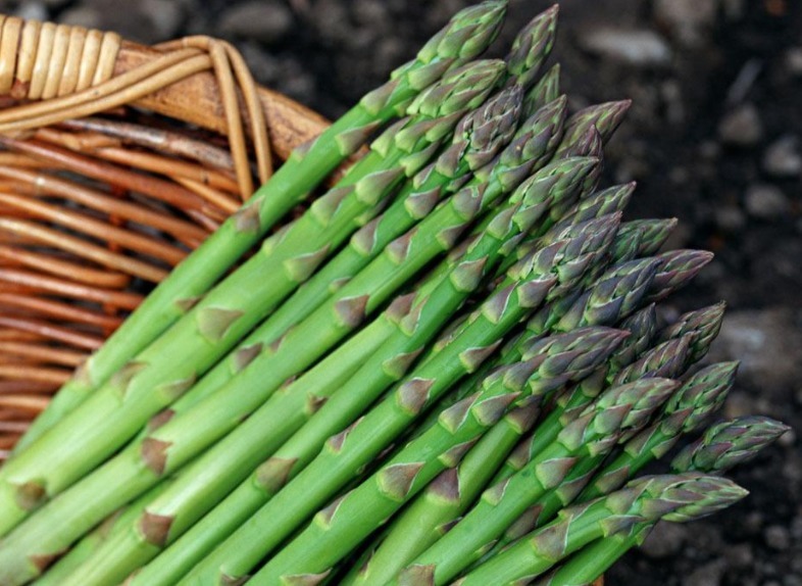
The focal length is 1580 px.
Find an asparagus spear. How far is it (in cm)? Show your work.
Position in the image: (382, 229)
Endpoints: (173, 409), (516, 106)
Size in the image = √((516 - 173)² + (409 - 106)²) = 458 px
Actual size ≈ 14.5 cm
Depth = focal length · actual size / size in the image = 1580 · 14.5 / 458 = 50.0 cm
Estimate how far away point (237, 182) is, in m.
0.559
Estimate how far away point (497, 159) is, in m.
0.495
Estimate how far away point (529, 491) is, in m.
0.458
